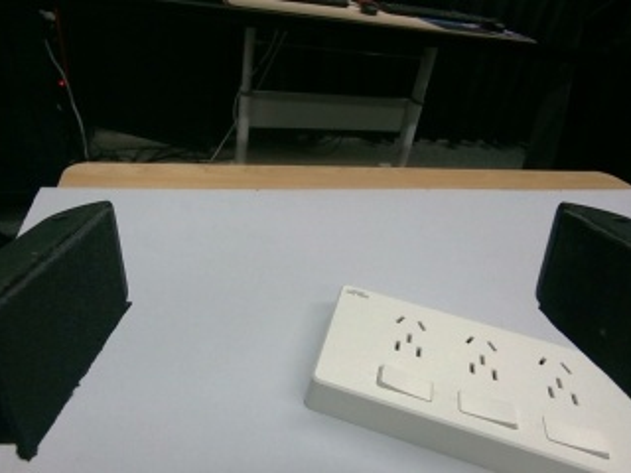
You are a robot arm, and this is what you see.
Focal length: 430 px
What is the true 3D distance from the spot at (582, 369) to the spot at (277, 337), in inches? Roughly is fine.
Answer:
The estimated distance from the spot at (277, 337) to the spot at (582, 369) is 8 in.
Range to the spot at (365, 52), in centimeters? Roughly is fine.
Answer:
From the lens, the spot at (365, 52) is about 217 cm away.
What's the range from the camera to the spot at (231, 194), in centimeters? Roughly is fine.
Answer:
The spot at (231, 194) appears at a camera distance of 44 cm.
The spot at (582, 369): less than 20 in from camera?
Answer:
yes
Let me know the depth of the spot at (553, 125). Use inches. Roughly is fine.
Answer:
The z-distance from the camera to the spot at (553, 125) is 66 in.
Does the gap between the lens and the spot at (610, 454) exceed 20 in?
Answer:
no
